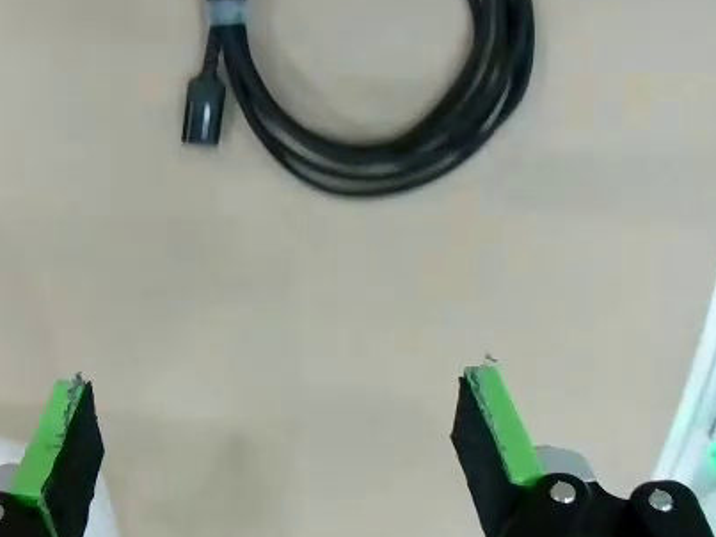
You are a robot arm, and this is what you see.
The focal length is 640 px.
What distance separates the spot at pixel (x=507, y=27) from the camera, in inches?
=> 11.0 in
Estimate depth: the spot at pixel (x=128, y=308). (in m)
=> 0.327 m
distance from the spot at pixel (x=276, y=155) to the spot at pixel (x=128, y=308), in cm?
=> 11.6 cm
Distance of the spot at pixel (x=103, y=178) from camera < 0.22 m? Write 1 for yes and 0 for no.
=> 0
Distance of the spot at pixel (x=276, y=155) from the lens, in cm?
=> 29.7 cm
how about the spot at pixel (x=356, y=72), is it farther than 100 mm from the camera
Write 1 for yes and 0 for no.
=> 1
